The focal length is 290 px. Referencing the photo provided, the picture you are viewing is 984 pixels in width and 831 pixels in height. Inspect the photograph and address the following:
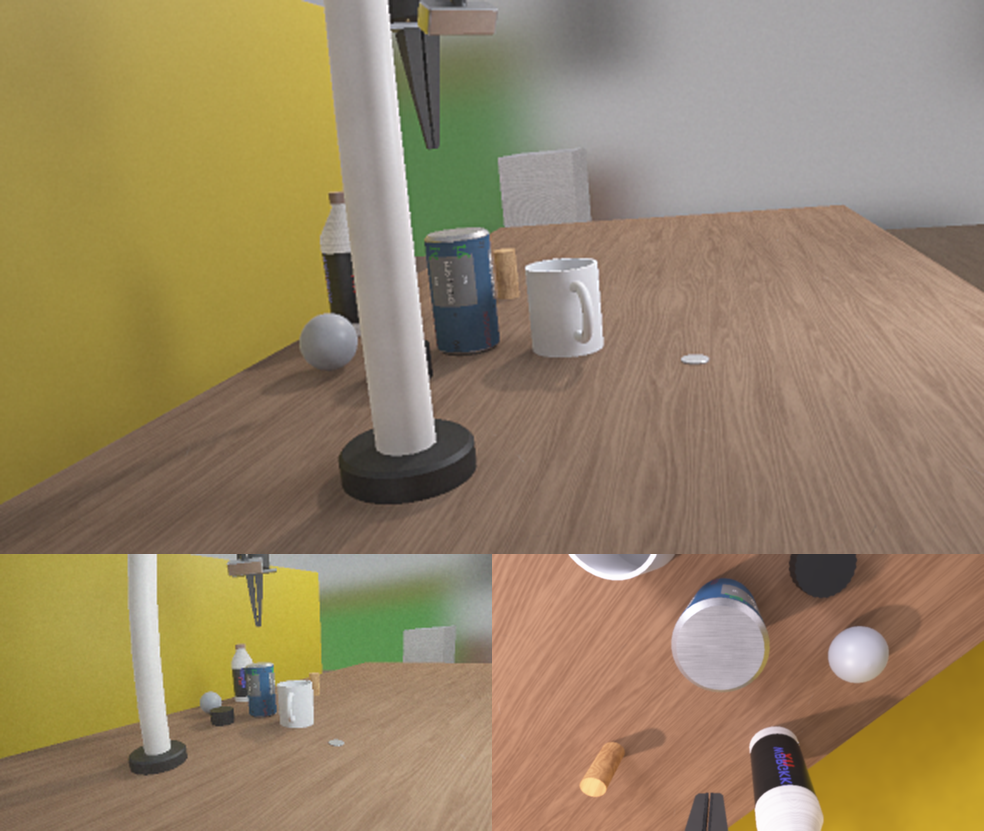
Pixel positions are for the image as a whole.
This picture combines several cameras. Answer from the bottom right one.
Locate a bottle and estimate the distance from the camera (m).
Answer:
[783,783], 0.280 m

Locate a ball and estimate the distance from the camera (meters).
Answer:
[858,654], 0.268 meters

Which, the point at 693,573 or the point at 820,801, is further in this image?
the point at 820,801

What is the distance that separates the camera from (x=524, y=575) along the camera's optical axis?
0.28 metres

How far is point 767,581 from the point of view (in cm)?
28.7

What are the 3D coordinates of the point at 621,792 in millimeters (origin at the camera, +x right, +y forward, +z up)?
(-166, 412, -142)

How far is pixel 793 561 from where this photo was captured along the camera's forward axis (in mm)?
260

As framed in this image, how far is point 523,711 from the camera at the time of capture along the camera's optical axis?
0.35 meters

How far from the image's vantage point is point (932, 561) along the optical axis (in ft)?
0.93

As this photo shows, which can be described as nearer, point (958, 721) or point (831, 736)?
point (831, 736)

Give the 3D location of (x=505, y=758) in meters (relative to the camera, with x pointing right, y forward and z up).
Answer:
(-0.306, 0.380, -0.086)

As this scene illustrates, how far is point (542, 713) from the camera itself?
35.0 centimetres

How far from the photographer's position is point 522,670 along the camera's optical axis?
32.4 cm

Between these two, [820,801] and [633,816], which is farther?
[820,801]

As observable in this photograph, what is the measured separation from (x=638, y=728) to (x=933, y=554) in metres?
0.37

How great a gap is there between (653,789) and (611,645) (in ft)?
0.70

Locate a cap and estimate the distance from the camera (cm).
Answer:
(822, 573), 25.5 cm

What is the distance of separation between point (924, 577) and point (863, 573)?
6.2 centimetres

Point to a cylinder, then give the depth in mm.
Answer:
[603, 769], 329 mm

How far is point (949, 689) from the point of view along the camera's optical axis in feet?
2.11

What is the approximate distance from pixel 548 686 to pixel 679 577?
0.20 metres

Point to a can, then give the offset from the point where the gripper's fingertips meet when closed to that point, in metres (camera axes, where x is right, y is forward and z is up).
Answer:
(721, 638), offset (0.002, 0.052, 0.084)
